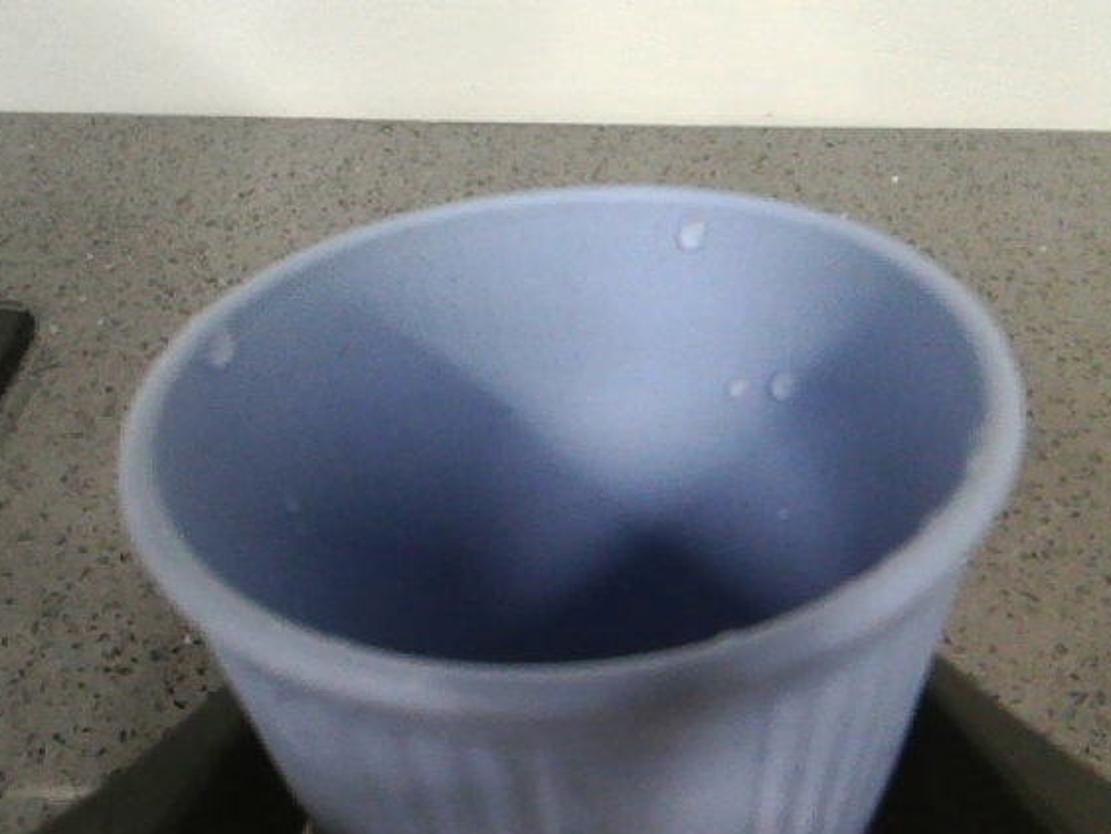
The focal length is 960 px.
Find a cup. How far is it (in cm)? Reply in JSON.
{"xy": [562, 512], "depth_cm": 14.9}
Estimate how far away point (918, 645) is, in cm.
7.6
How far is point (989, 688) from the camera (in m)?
0.217
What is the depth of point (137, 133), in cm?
35.4
